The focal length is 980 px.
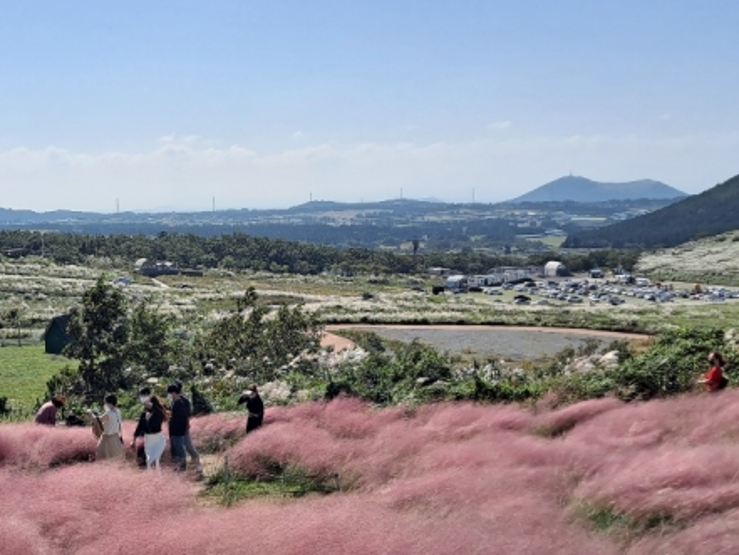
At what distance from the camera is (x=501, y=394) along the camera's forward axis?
21.0 metres

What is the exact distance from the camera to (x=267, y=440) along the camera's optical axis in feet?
50.0

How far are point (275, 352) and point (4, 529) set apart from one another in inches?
1343

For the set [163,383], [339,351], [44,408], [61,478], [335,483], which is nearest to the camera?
[61,478]

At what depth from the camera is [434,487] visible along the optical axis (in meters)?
11.3

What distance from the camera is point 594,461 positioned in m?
13.2

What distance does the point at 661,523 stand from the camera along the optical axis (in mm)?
10533

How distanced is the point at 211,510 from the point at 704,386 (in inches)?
522

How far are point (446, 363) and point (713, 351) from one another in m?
8.57

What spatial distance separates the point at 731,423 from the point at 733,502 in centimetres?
549

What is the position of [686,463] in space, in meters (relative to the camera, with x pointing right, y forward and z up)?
(3.48, 11.85, -2.08)

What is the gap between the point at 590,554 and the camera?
8.63 meters

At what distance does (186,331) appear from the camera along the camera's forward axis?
2255 inches

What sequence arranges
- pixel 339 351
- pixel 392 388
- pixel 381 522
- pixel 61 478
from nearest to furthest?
pixel 381 522, pixel 61 478, pixel 392 388, pixel 339 351

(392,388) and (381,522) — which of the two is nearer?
(381,522)

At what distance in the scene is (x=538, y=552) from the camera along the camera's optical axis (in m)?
8.48

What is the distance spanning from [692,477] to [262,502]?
15.5 ft

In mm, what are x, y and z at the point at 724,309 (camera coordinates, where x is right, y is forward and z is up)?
(27119, 82347, -2436)

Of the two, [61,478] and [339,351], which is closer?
[61,478]

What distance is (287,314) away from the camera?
45.8 metres

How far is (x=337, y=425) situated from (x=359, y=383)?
6968mm

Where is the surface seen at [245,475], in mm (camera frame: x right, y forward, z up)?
(-1886, 14836, -2999)

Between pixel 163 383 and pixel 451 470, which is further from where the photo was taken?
pixel 163 383
